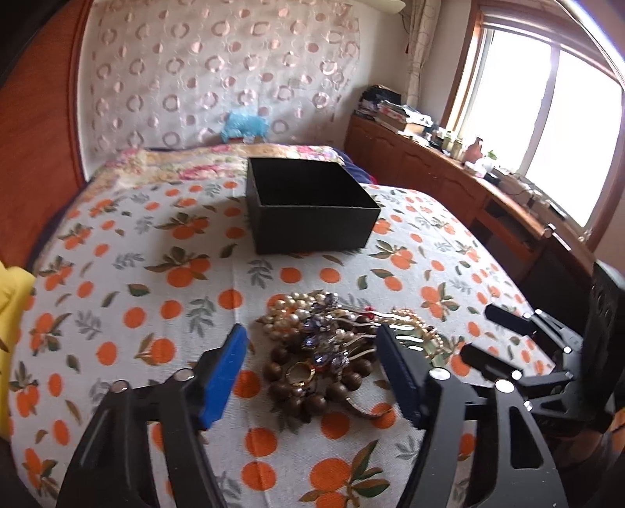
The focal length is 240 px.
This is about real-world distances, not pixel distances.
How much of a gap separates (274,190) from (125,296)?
22.6cm

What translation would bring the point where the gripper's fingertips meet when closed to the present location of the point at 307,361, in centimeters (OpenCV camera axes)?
(-0.3, 3.3, 3.1)

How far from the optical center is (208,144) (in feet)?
5.629

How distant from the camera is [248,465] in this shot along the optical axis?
4.15 inches

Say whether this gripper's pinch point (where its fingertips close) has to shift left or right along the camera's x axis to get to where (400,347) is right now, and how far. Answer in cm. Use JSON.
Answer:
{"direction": "right", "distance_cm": 3.6}

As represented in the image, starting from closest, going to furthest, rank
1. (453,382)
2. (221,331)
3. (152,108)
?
(453,382) → (221,331) → (152,108)

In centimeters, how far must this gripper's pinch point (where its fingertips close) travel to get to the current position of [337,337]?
4.2

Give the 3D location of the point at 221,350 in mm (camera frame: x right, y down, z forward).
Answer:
(-37, 34, 88)

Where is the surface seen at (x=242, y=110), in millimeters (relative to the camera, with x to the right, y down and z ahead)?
(-584, -1301, 1643)

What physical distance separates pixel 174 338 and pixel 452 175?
1537mm

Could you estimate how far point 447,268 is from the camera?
293 millimetres

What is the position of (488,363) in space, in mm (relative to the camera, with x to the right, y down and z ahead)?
(124, 68, 124)

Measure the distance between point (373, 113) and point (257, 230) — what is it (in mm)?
2115

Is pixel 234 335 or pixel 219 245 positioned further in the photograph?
pixel 219 245

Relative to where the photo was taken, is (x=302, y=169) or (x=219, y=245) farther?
(x=302, y=169)

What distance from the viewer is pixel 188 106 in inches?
55.63

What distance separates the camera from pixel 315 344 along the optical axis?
0.155m

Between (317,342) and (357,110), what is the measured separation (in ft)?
7.755

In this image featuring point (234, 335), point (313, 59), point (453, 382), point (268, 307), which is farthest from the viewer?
point (313, 59)

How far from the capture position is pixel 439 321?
0.727 ft

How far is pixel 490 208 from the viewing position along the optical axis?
1040 mm

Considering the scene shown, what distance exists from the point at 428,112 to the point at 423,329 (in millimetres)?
2185

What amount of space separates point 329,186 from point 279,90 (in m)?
1.892

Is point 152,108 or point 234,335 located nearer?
point 234,335

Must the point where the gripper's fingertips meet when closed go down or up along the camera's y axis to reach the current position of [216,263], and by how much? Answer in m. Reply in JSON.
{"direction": "up", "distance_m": 0.037}

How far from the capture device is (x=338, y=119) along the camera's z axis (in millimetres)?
1937

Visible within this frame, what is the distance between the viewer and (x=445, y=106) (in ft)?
4.701
